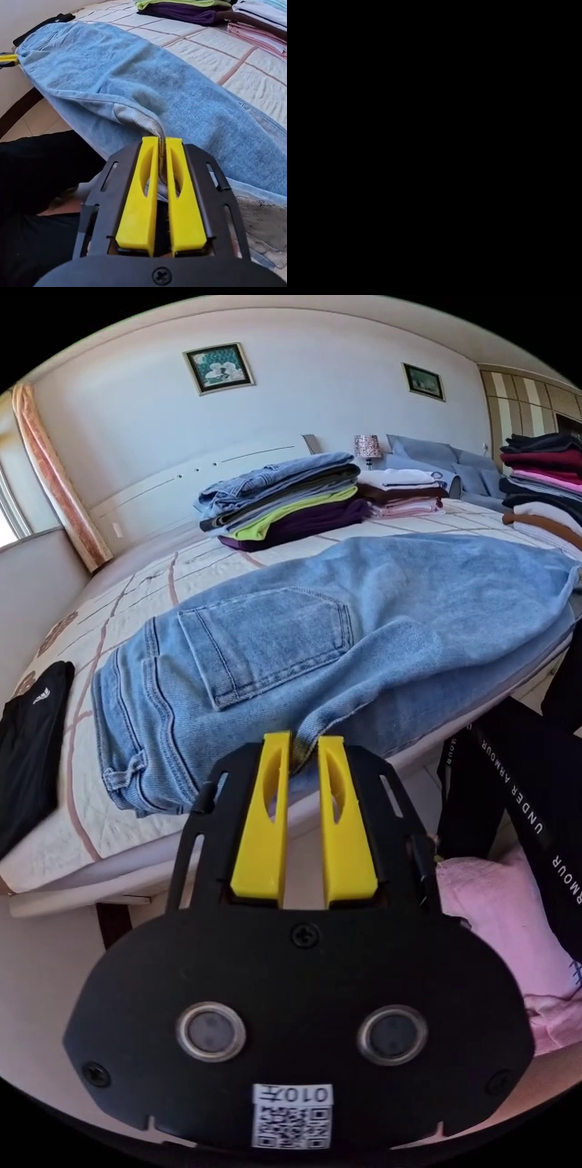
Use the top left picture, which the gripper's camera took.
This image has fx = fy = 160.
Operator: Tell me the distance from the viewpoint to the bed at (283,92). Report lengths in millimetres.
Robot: around 273 millimetres
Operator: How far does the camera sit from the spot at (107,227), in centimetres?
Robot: around 6 centimetres
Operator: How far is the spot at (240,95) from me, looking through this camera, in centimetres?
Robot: around 27 centimetres
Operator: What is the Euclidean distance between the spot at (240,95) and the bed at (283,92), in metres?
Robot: around 0.14 metres
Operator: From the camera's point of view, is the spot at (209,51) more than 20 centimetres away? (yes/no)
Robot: yes
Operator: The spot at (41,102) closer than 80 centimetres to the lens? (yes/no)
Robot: no
